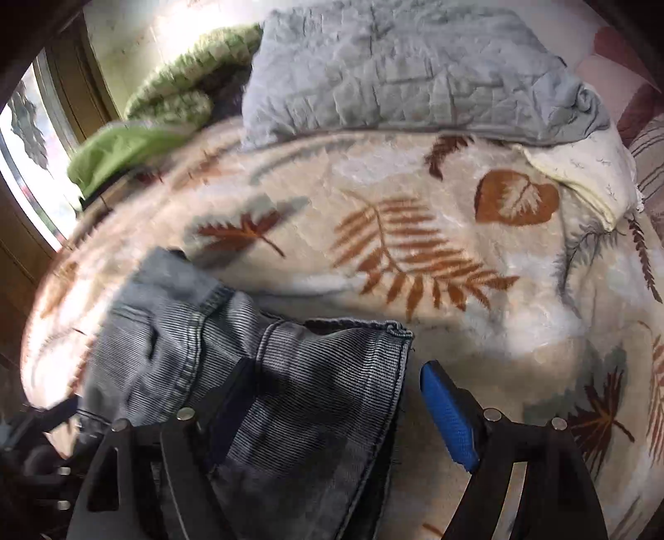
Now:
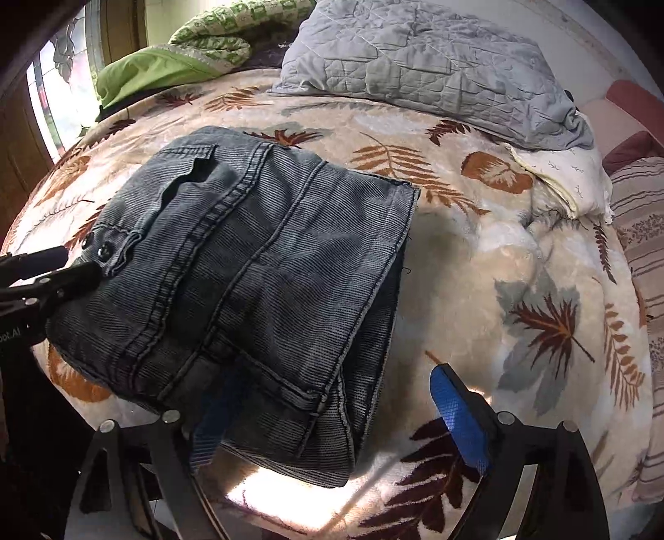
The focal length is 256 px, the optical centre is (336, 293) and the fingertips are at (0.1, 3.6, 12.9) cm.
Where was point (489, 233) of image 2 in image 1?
[519, 325]
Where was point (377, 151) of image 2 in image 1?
[365, 218]
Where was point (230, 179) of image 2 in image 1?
[170, 370]
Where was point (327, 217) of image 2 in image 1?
[287, 412]
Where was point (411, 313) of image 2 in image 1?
[412, 485]
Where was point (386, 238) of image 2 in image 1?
[364, 435]
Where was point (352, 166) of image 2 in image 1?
[333, 260]
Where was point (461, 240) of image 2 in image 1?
[482, 360]
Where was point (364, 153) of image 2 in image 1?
[348, 227]
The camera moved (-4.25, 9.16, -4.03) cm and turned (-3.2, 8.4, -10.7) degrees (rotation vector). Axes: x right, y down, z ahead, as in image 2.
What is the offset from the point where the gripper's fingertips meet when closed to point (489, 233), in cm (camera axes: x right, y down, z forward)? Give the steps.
Match in image 1: (519, 325)
Lens distortion: too large to triangulate
Estimated depth ≈ 20.4 cm
Right of the camera ≈ 14.3 cm
Down from the camera ≈ -5.6 cm
From the fingertips = (right, down, depth) − fingertips = (14.3, -5.6, 20.4) − (0.1, 3.6, 12.9) = (14.2, -9.2, 7.5) cm
Between the fingers? no
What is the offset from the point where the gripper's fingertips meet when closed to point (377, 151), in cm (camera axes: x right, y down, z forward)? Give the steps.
Match in image 1: (365, 218)
Lens distortion: too large to triangulate
Estimated depth ≈ 27.2 cm
Right of the camera ≈ 5.0 cm
Down from the camera ≈ -17.1 cm
From the fingertips = (right, down, depth) − fingertips = (5.0, -17.1, 27.2) − (0.1, 3.6, 12.9) = (4.9, -20.7, 14.3) cm
Between the fingers? no
